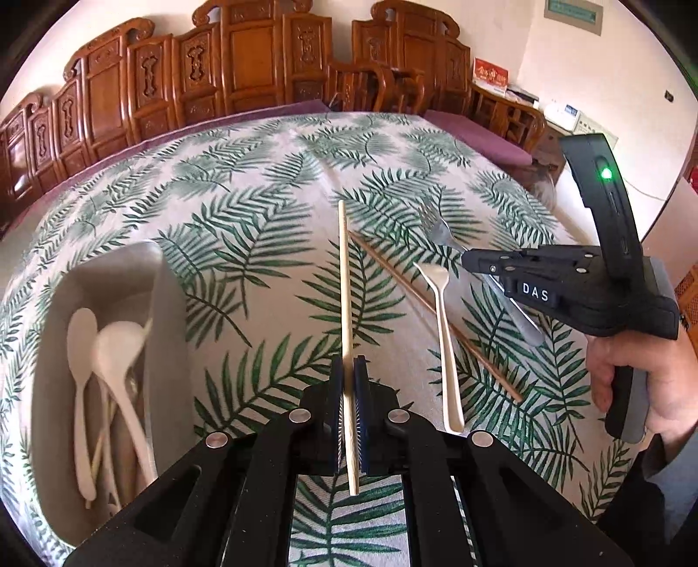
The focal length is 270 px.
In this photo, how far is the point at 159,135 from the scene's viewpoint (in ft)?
2.521

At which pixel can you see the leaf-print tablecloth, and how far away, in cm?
[261,183], 29.6 cm

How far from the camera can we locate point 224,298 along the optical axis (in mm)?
193

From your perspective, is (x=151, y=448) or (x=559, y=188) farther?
(x=559, y=188)

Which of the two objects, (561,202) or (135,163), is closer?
(135,163)

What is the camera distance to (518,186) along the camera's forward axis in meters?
0.386

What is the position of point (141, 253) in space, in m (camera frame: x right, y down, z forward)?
(-0.154, -0.032, 0.153)

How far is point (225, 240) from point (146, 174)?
0.291 meters

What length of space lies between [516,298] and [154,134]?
1331mm

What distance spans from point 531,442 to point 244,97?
1306 mm

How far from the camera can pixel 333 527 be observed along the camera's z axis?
108 mm

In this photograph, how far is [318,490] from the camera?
12.2cm

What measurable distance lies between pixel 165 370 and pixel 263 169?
29.4 cm

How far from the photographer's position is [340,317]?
0.193 metres

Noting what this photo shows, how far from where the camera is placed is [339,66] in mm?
756

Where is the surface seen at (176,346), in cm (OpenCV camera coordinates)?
(-11.0, 3.2, 14.5)

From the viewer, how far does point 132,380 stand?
0.434 feet

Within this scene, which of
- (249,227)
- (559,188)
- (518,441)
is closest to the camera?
(518,441)
